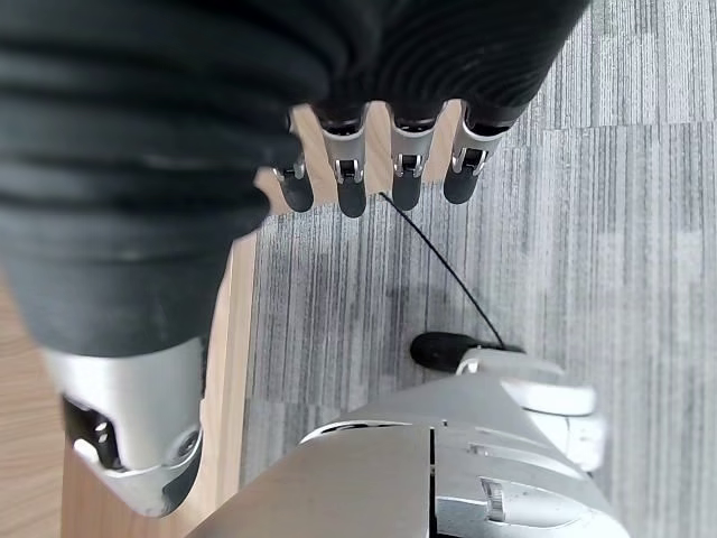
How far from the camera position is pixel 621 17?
0.501 m

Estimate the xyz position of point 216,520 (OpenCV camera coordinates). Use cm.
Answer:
(-3.6, 6.9, 10.5)

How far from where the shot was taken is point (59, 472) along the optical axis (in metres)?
0.587

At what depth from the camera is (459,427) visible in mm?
160

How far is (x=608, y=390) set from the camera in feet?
1.563

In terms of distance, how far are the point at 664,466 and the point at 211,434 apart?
63.6cm

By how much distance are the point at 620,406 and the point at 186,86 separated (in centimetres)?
61.0

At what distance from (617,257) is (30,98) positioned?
61.0 cm

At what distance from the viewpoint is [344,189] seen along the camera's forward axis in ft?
0.588

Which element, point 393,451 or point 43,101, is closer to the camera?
point 43,101

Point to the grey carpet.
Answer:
(583, 189)

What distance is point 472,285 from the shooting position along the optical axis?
0.529 m

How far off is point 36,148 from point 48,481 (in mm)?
763

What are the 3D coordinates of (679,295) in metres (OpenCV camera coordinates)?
(0.450, 0.011, 0.464)

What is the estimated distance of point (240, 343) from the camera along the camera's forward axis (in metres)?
0.596

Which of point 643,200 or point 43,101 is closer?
point 43,101

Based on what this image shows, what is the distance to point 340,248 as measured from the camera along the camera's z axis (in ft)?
1.925

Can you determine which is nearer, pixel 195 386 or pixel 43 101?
pixel 43 101
